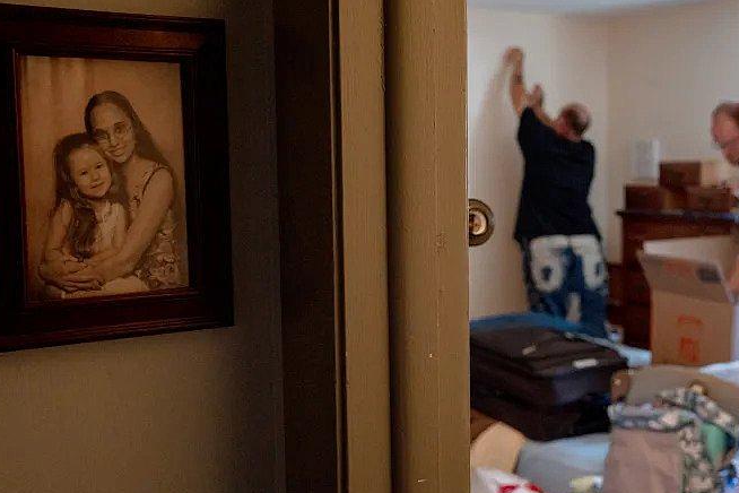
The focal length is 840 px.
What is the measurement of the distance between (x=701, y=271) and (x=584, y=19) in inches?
144

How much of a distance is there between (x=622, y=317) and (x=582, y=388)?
3422mm

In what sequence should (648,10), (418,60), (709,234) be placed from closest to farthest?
(418,60) → (709,234) → (648,10)

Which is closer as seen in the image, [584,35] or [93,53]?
[93,53]

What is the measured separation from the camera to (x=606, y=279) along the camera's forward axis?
559 centimetres

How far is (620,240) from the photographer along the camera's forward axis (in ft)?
19.9

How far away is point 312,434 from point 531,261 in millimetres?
4934

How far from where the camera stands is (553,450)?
7.77 feet

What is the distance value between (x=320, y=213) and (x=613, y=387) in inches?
64.1

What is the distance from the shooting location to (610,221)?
6244 millimetres

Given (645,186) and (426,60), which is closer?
(426,60)

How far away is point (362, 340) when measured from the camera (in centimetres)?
64

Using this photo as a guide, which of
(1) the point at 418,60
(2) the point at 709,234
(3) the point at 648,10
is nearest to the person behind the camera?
(1) the point at 418,60

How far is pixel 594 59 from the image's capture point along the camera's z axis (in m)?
6.17

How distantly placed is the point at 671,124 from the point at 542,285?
147cm

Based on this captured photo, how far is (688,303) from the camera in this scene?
2.97 metres

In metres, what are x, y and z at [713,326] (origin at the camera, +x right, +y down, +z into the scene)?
(1.19, 0.27, 2.90)

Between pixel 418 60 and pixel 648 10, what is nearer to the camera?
pixel 418 60

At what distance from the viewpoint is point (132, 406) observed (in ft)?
2.36

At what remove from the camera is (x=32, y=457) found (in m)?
0.69

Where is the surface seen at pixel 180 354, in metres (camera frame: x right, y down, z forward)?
(-0.16, 0.09, 0.73)

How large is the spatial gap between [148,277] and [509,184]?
5.22m

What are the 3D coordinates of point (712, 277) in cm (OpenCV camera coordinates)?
(116, 10, 283)
